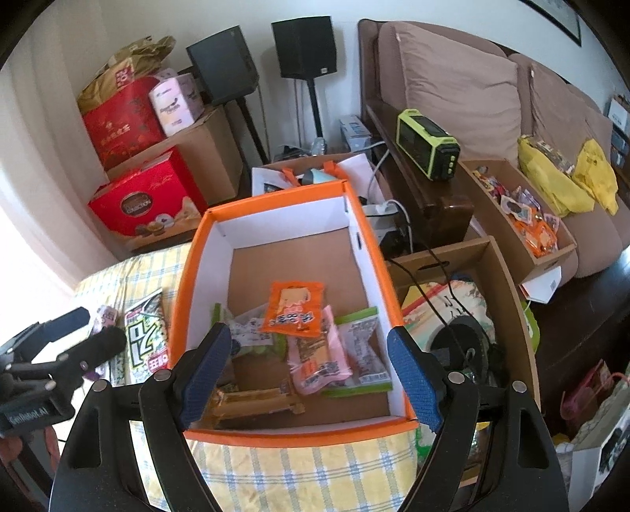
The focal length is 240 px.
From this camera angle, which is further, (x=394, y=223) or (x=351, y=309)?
(x=394, y=223)

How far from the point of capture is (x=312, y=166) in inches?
26.34

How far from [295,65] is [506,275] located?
76.9 centimetres

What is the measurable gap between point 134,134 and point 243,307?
0.60m

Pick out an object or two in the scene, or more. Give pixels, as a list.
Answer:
- box (283, 427)

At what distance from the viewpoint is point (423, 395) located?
6.6 centimetres

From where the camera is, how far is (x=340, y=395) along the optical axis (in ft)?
0.61

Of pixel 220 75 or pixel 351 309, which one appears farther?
pixel 220 75

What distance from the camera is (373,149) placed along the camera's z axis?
692mm

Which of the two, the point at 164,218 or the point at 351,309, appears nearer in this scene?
the point at 351,309

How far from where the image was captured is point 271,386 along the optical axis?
20.9 centimetres

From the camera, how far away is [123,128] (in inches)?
17.22

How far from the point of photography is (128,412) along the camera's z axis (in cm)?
5.5

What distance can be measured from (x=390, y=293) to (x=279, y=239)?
7.02 inches

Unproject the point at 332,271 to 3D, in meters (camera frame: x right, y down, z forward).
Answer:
(0.027, 0.011, 0.278)

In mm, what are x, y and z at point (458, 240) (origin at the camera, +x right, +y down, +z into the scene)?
(275, -39, 382)

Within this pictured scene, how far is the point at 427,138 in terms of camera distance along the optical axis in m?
0.34

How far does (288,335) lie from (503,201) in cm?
60.2
